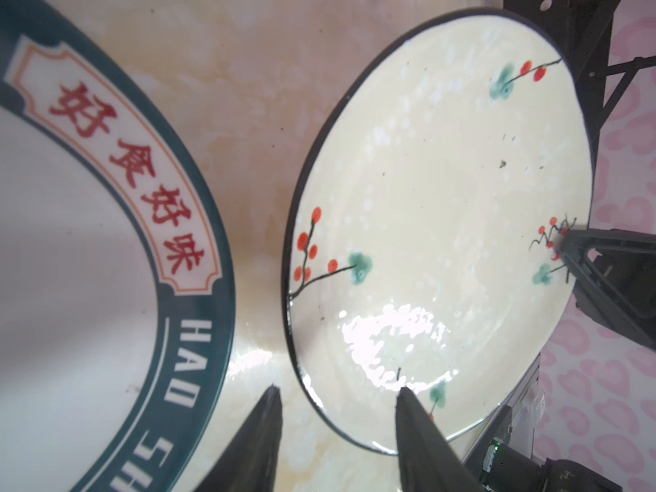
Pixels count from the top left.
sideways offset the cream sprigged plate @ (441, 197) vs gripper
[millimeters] 52 mm to the right
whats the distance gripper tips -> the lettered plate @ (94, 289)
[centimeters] 10 cm
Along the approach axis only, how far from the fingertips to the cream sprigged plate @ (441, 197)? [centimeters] 7 cm
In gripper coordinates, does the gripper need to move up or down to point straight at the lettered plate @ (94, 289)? up
